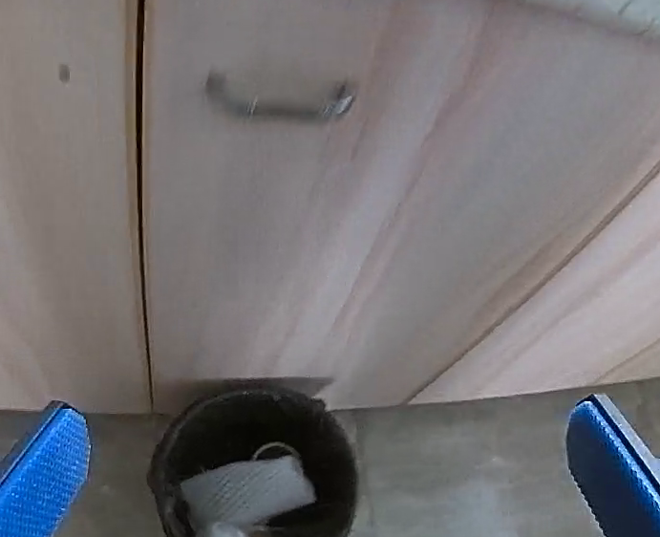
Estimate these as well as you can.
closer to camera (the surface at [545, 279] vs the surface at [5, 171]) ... the surface at [5, 171]
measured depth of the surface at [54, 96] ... 24.6 cm
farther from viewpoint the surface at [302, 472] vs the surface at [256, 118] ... the surface at [302, 472]
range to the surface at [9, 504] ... 7.6 cm
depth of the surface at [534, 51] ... 25.6 cm
